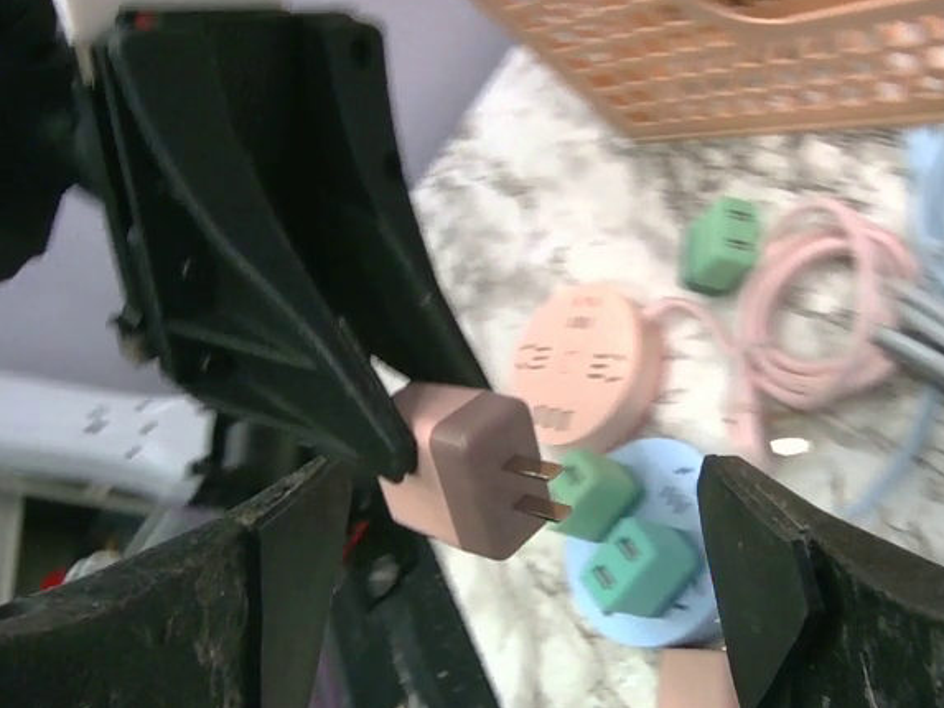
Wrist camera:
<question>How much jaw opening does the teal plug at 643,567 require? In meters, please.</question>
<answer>0.050 meters wide.</answer>
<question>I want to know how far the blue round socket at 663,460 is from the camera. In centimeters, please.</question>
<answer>About 37.9 centimeters from the camera.</answer>
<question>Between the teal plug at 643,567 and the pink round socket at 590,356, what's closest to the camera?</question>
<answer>The teal plug is closest.</answer>
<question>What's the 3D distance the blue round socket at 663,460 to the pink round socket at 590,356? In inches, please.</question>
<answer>They're about 3.5 inches apart.</answer>
